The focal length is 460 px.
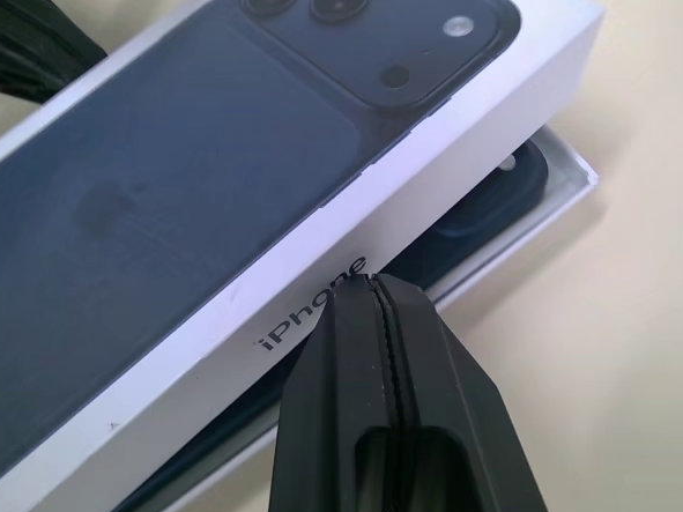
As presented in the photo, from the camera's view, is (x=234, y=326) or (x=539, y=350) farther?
(x=539, y=350)

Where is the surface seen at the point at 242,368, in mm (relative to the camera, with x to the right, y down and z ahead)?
(-20, 23, 92)

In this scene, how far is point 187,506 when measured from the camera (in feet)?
0.350

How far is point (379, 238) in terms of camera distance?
0.309 ft

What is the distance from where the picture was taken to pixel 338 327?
72 millimetres

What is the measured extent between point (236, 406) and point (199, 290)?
3.4 centimetres

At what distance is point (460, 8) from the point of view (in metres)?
0.098

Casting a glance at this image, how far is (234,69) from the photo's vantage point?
10.7 centimetres

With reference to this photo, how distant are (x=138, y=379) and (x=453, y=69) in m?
0.087

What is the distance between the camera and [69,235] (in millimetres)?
98

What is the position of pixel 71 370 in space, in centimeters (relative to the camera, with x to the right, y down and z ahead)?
(-5.3, 2.2, 8.6)

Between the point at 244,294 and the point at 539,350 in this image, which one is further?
the point at 539,350

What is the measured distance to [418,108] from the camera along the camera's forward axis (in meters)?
0.093

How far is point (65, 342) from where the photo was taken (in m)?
0.088

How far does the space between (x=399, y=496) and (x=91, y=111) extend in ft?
0.369

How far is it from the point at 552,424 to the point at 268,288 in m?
0.077

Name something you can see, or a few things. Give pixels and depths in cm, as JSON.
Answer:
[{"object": "white box", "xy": [565, 172], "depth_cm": 12.5}, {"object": "phone", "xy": [509, 190], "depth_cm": 12.1}]
